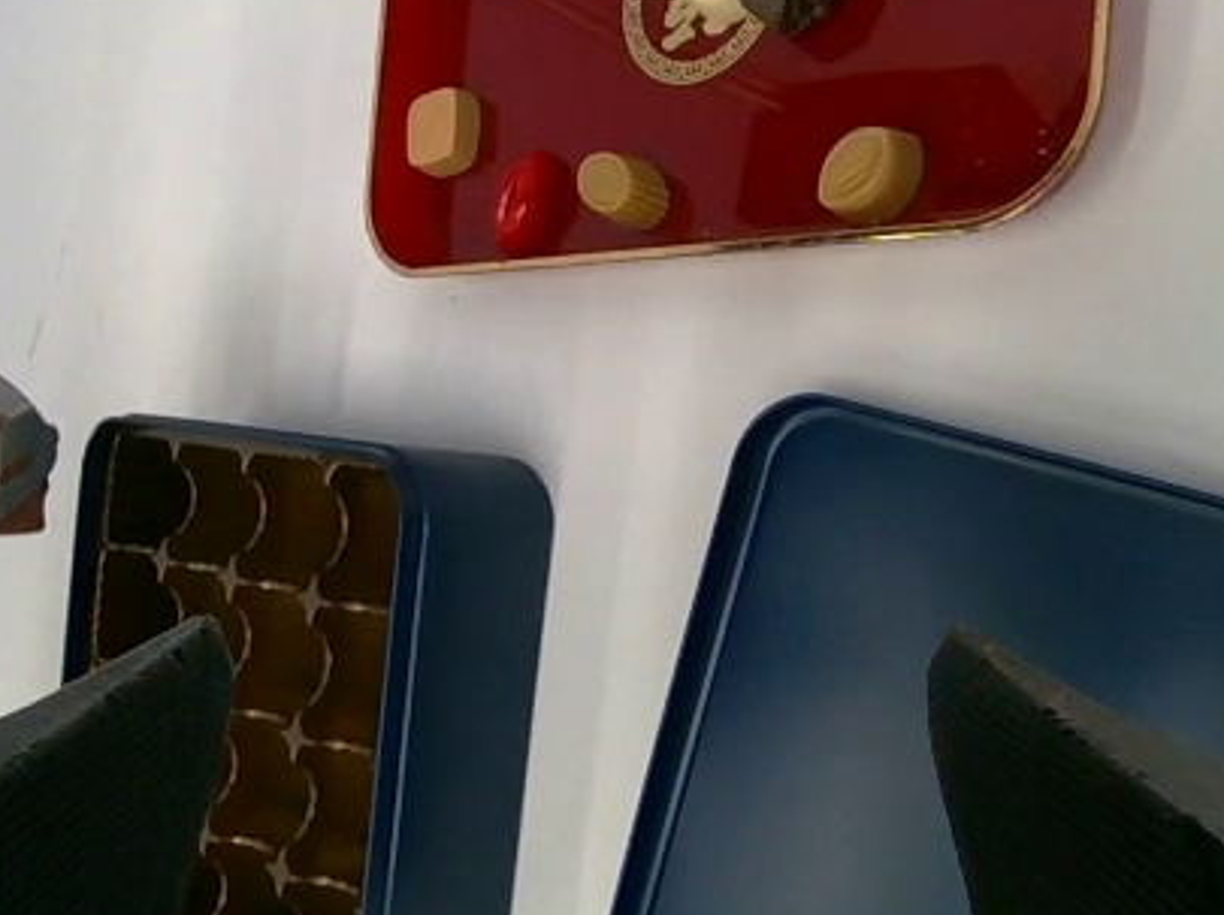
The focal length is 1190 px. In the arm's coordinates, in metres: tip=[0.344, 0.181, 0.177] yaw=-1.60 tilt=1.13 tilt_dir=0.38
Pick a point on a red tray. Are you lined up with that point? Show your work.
Red tray: at (959, 43)
Going straight down, the gripper lands at: (1032, 651)
Error right in the picture ~ -0.009 m
Error up in the picture ~ 0.147 m
Picture right, in the arm's axes = (cos(yaw), sin(yaw)) = (cos(-1.60), sin(-1.60)) = (-0.029, -1.000)
Picture up, in the arm's axes = (-sin(yaw), cos(yaw)) = (1.000, -0.029)
Move = error right * picture right + error up * picture up = -0.009 * (-0.029, -1.000) + 0.147 * (1.000, -0.029) = (0.147, 0.005) m
New position = tip + move = (0.344, 0.181) + (0.147, 0.005) = (0.491, 0.186) m
Distance to move = sqrt(0.147**2 + 0.005**2) = 0.147 m
Lined up (within 0.02 m)? 0.147 >= 0.02, so no
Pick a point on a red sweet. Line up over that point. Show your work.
Red sweet: at (536, 194)
Going straight down, the gripper lands at: (1032, 651)
Error right in the picture ~ -0.139 m
Error up in the picture ~ 0.136 m
Picture right, in the arm's axes = (cos(yaw), sin(yaw)) = (cos(-1.60), sin(-1.60)) = (-0.029, -1.000)
Picture up, in the arm's axes = (-sin(yaw), cos(yaw)) = (1.000, -0.029)
Move = error right * picture right + error up * picture up = -0.139 * (-0.029, -1.000) + 0.136 * (1.000, -0.029) = (0.140, 0.135) m
New position = tip + move = (0.344, 0.181) + (0.140, 0.135) = (0.484, 0.316) m
Distance to move = sqrt(0.140**2 + 0.135**2) = 0.194 m
Lined up to begin with (within 0.02 m)? 0.194 >= 0.02, so no
